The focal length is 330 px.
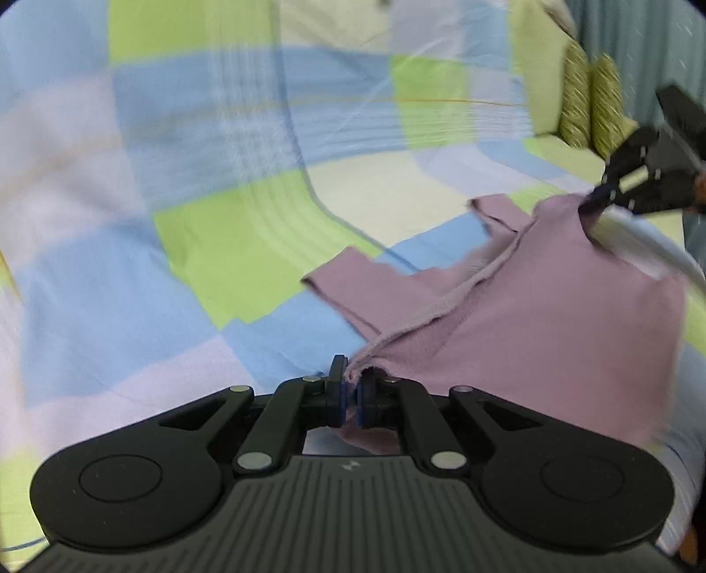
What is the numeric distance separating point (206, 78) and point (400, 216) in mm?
243

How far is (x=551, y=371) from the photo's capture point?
18.2 centimetres

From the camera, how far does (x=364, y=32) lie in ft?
1.062

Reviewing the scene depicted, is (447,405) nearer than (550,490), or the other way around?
(550,490)

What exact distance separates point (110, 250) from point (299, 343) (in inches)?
7.39

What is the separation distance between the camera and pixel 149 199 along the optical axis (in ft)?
0.798

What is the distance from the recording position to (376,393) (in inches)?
4.09

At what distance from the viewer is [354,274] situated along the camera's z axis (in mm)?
260

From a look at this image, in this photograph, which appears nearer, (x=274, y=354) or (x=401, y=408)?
(x=401, y=408)

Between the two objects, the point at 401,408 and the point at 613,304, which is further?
the point at 613,304

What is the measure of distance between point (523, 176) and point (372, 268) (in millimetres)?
346

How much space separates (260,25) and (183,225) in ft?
0.728

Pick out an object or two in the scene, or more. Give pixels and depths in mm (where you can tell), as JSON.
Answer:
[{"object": "checked sheet", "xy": [221, 221], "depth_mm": 288}, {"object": "teal curtain", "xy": [640, 53]}, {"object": "mauve garment", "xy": [530, 318]}]

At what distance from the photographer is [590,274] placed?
254 mm

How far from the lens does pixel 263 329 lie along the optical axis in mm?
219

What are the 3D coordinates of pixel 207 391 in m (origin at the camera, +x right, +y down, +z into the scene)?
(-0.088, 0.062, 0.178)

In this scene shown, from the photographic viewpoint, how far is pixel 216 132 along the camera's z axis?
270mm

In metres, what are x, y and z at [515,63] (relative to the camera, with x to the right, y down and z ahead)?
(0.324, -0.453, 0.488)
